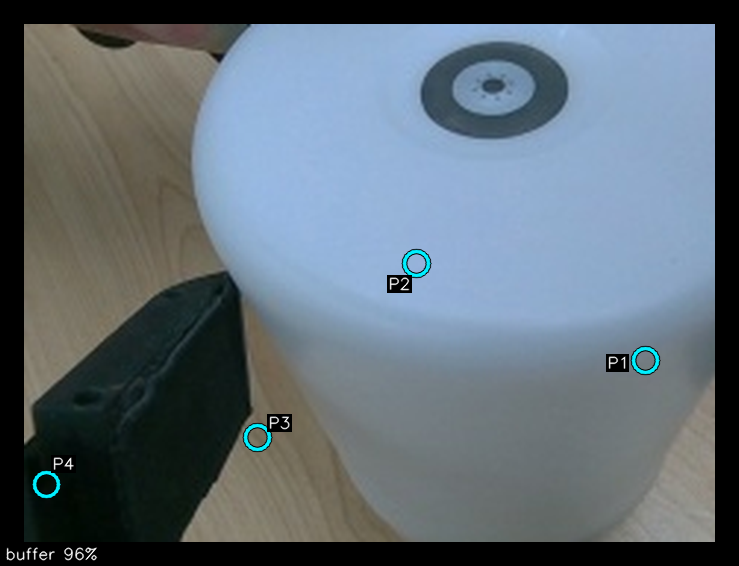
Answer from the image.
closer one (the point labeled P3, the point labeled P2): point labeled P2
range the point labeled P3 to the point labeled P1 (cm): 14.8
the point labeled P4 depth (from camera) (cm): 6.8
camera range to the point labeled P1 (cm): 6.1
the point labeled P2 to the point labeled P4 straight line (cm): 4.4
